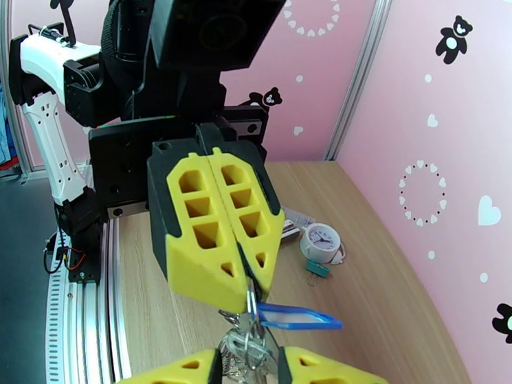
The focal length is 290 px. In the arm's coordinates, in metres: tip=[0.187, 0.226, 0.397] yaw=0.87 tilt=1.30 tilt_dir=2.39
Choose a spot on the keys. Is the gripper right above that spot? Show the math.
Keys: at (243, 350)
Spot straight below the gripper: below the image
Offset right in the image ≈ -0.001 m
Offset up in the image ≈ 0.009 m
Image right, in the arm's axes = (cos(yaw), sin(yaw)) = (cos(0.87), sin(0.87)) = (0.645, 0.764)
Image up, in the arm's axes = (-sin(yaw), cos(yaw)) = (-0.764, 0.645)
Move = offset right × image right + offset up × image up = -0.001 × (0.645, 0.764) + 0.009 × (-0.764, 0.645) = (-0.008, 0.005) m
Goal = tip + move = (0.187, 0.226) + (-0.008, 0.005) = (0.179, 0.231) m
Length of the move = √((-0.008)² + 0.005²) = 0.009 m
Lined up (within 0.02 m)? 0.009 < 0.02, so yes
